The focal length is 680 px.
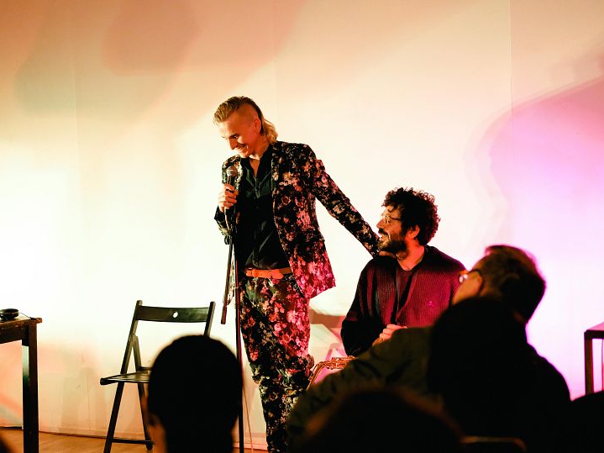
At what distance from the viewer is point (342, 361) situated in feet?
10.0

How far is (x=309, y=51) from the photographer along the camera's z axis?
3.62 meters

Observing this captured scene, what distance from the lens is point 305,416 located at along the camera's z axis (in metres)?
1.48

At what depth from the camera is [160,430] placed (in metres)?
1.29

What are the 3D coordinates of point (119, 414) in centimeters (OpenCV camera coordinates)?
(-112, 115, 413)

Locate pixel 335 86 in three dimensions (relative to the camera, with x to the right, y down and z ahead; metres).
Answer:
(0.18, -0.74, 3.58)

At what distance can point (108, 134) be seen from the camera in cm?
407

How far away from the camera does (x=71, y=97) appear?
13.6 feet

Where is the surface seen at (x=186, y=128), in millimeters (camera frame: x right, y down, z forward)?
(-663, -567, 3890)

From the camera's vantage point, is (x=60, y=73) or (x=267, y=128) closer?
(x=267, y=128)

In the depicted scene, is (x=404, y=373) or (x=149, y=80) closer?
(x=404, y=373)

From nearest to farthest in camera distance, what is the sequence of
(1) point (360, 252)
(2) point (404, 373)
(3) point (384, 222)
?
(2) point (404, 373), (3) point (384, 222), (1) point (360, 252)

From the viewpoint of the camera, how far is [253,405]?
3.86 metres

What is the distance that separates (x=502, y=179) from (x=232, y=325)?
1673 mm

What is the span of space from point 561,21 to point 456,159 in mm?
789

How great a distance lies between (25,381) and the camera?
334 cm

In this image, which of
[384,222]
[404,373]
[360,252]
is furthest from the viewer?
[360,252]

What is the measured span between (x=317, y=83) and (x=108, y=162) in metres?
1.38

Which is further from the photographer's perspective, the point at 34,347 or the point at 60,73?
the point at 60,73

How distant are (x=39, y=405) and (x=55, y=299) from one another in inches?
28.2

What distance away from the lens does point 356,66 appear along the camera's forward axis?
3536 mm

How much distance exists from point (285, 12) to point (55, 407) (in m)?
2.81

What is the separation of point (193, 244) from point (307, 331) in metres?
1.16
